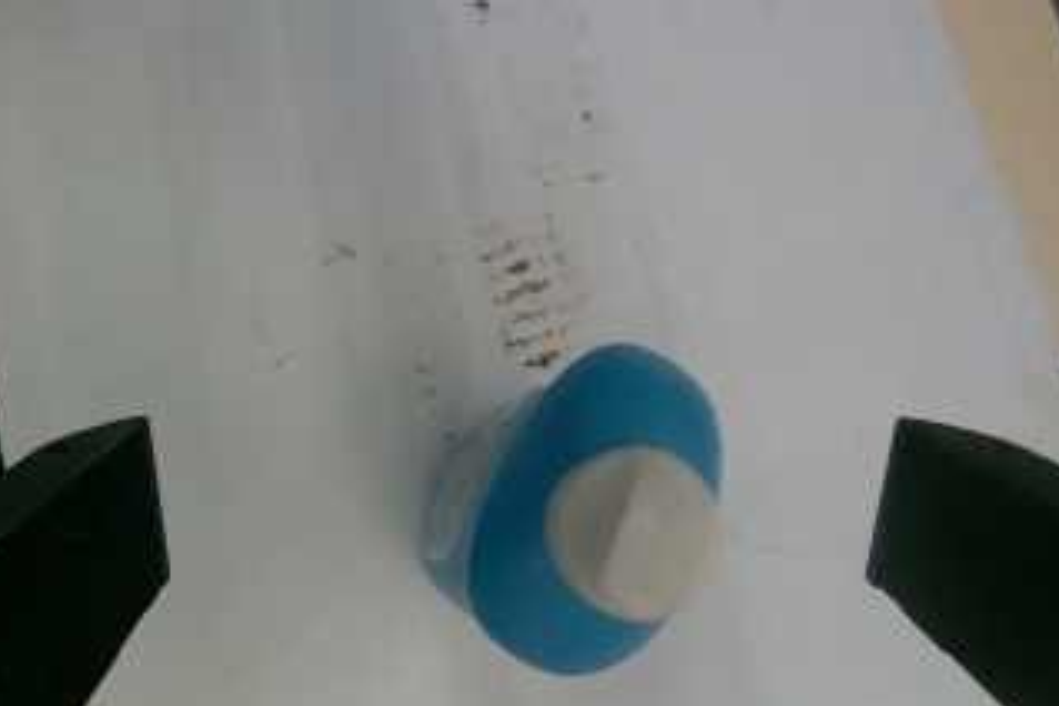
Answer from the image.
From this photo, how wide is the white cap at <634, 511>? -> Approximately 1 inch.
